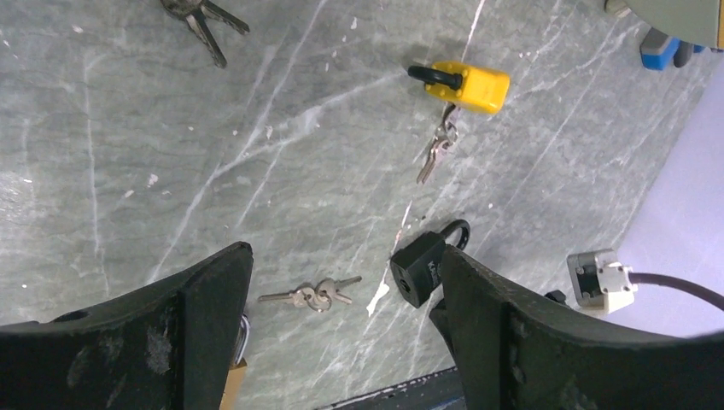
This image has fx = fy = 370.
**Question:** To crop the silver key at pixel x=328, y=288 out of the photo while keeping the yellow padlock at pixel x=471, y=85, which edge should you trim from: bottom or top?
**Answer:** Bottom

**Question:** Looking at a transparency of this image from its reverse side, is the yellow padlock at pixel x=471, y=85 to the left or right?
**Answer:** Left

**Question:** If a cover slid in from the right edge of the image, would the yellow padlock at pixel x=471, y=85 be hidden after or before the silver key at pixel x=328, y=288?
**Answer:** Before

